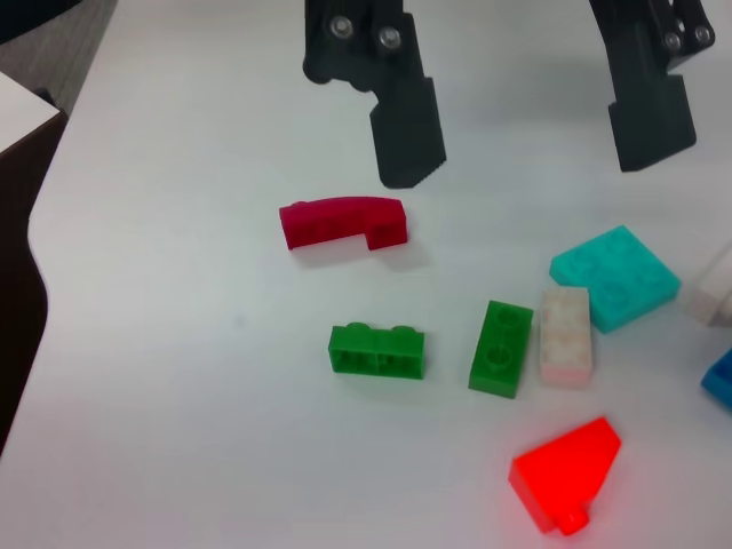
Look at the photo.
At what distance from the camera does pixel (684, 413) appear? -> around 8.6 in
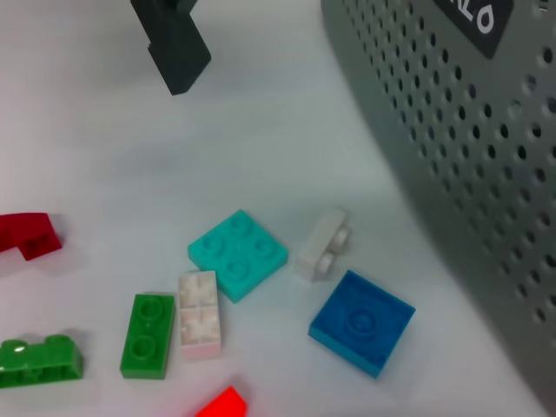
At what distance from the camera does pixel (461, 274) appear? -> around 8.7 in
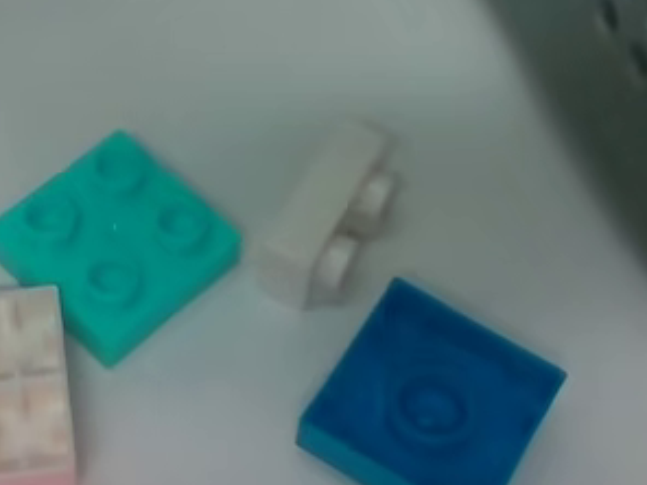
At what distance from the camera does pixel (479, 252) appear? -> around 9.4 in
